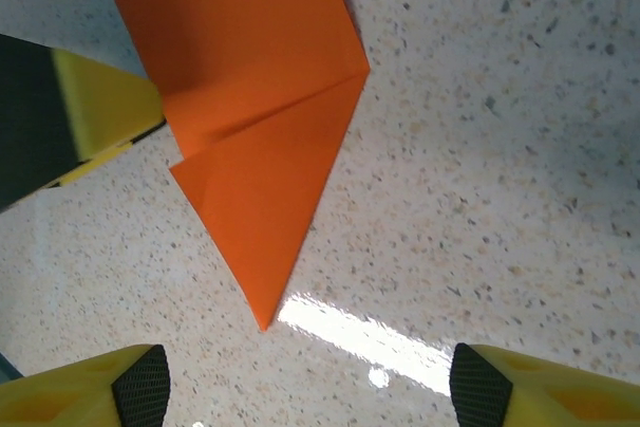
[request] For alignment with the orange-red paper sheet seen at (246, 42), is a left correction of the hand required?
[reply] Yes.
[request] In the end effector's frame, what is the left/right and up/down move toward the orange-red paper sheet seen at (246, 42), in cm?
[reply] 2.8 centimeters to the left; 5.8 centimeters up.
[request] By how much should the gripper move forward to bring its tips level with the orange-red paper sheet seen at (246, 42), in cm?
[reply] About 13.3 centimeters.
